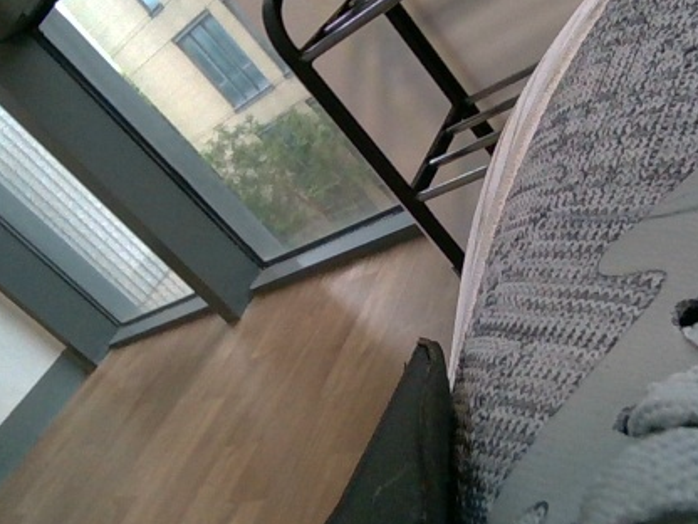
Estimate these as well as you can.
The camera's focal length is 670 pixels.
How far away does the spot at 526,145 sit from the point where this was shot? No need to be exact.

11 cm.

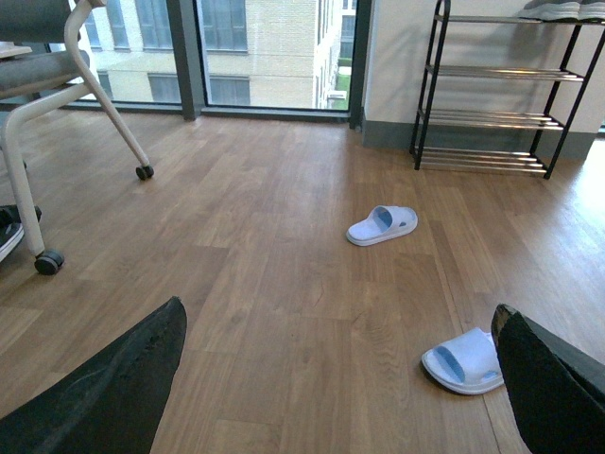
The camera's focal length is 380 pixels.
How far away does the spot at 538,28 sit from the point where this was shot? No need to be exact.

123 cm.

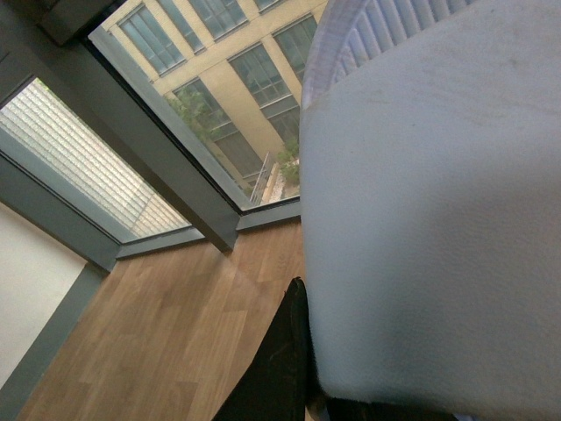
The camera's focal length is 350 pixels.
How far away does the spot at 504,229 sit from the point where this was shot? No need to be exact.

7 cm.

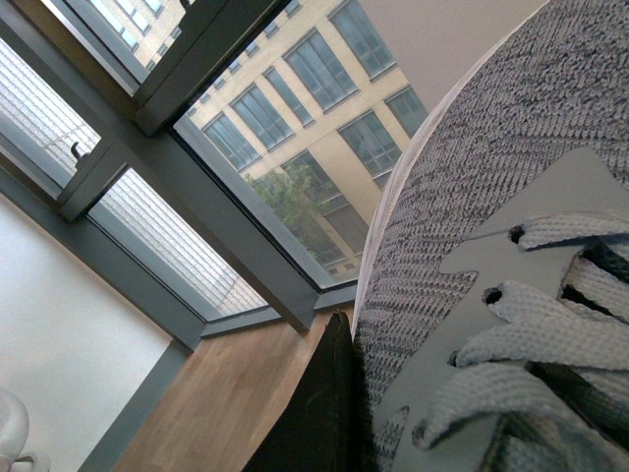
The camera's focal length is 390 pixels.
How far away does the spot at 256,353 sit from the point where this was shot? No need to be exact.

140 cm.

